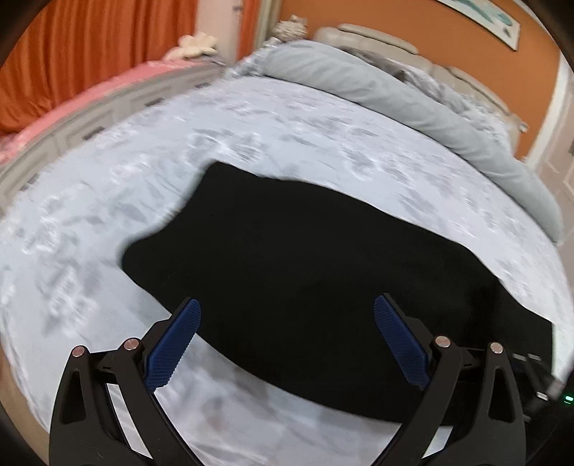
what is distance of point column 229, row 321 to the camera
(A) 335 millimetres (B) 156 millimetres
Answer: B
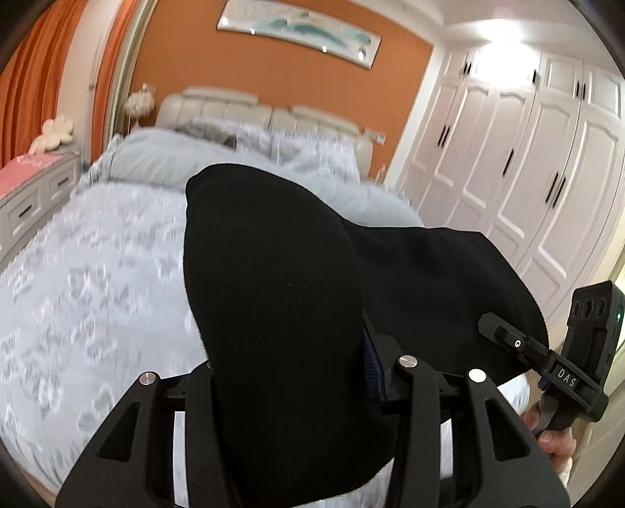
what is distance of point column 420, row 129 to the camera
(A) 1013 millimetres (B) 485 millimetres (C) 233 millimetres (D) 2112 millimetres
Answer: D
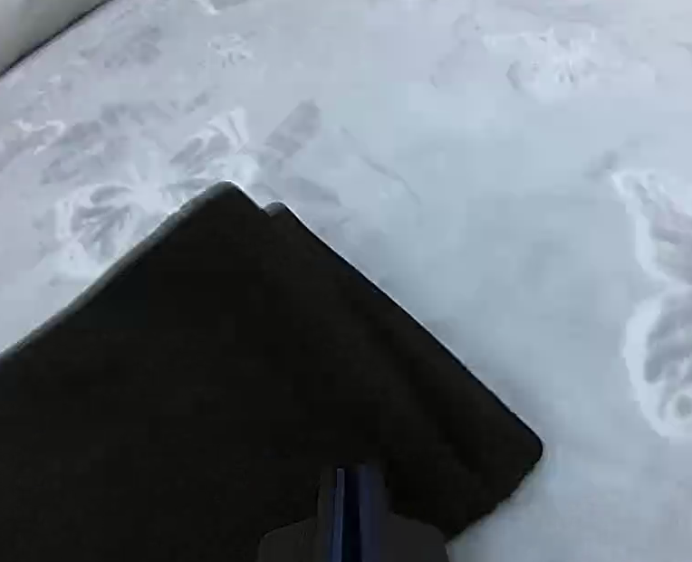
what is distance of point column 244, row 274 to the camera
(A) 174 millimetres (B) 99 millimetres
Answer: A
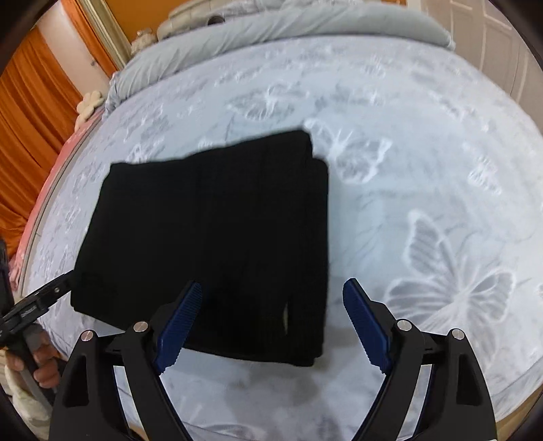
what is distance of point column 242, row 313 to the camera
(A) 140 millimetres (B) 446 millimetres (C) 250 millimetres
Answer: A
